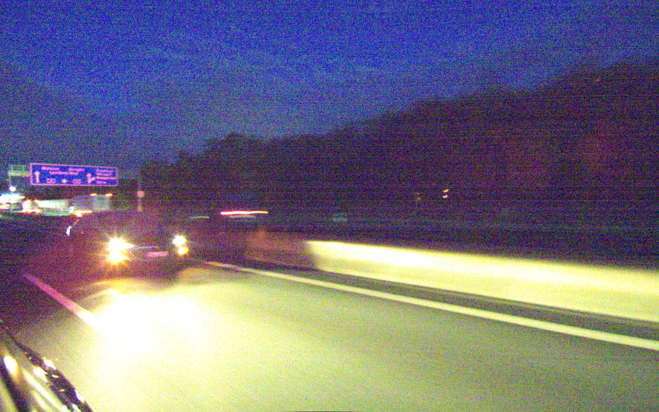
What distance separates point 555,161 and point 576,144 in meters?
1.93

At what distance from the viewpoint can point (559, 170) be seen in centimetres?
2593

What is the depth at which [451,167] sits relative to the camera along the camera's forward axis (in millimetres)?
31382

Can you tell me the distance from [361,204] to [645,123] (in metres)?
22.7

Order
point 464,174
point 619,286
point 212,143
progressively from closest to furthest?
point 619,286
point 464,174
point 212,143

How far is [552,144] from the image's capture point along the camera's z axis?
79.3 ft

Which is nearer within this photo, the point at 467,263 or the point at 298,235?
the point at 467,263

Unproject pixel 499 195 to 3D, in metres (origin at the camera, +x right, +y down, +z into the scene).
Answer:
(14.19, -0.75, 27.81)

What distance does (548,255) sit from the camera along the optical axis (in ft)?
17.7

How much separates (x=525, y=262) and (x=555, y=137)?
23344 millimetres

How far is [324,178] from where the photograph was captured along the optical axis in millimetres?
38372

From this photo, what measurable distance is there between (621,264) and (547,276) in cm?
92

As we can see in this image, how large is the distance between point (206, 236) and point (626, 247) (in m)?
11.3

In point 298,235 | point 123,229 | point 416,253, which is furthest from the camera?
point 123,229

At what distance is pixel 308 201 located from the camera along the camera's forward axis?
136 ft

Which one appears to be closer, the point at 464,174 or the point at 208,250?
the point at 208,250

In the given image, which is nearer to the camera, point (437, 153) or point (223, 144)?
point (437, 153)

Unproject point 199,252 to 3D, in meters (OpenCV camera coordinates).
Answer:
(-4.34, 1.62, 11.88)

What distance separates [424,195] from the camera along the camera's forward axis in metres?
32.4

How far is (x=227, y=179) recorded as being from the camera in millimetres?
55631

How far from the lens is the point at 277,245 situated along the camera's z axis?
965 centimetres

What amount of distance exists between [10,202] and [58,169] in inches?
336

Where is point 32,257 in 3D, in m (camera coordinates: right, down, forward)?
(-9.42, 1.66, 11.05)
